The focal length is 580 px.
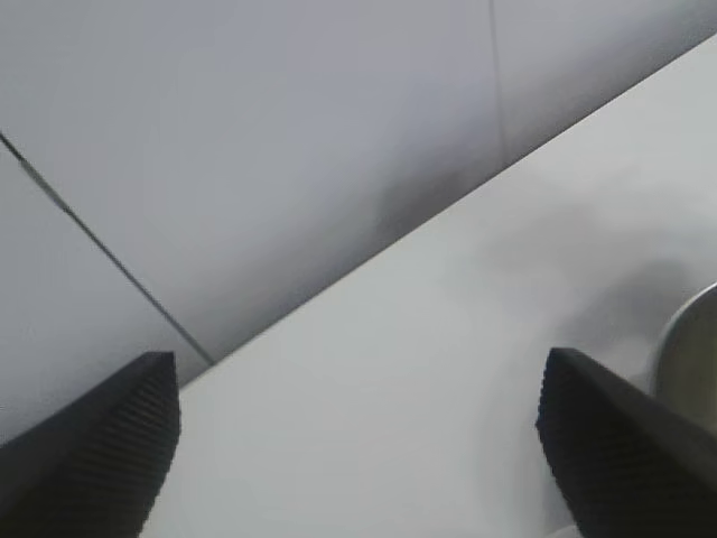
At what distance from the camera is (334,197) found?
1.861 ft

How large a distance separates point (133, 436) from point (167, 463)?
0.062 ft

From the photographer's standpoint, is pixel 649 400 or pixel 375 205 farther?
pixel 375 205

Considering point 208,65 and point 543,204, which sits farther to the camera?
point 543,204

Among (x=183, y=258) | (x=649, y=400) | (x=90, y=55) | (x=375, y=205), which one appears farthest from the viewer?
(x=375, y=205)

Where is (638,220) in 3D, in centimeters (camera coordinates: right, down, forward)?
(23.4, -3.0, 50.1)

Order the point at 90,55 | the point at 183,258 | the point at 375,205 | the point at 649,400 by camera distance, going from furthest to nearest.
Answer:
the point at 375,205 > the point at 183,258 > the point at 90,55 > the point at 649,400

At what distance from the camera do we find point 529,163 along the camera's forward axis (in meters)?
0.592

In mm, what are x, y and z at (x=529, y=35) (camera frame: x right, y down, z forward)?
(169, -226, 600)

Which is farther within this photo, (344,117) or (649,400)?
(344,117)

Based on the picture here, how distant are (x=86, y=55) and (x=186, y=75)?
2.66 inches

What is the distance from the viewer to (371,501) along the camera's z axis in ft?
1.315

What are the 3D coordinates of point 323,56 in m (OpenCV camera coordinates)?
(-0.035, -0.163, 0.478)

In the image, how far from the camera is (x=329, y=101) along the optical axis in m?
0.505

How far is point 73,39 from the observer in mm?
366

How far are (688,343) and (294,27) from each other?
14.35 inches

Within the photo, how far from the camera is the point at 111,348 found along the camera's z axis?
0.513 metres

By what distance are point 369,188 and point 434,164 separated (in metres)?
0.084

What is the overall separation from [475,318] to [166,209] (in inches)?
10.56

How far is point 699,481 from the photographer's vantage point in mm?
73

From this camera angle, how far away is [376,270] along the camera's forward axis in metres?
0.548

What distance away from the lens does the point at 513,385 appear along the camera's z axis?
1.402 feet

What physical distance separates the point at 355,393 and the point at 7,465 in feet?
1.301
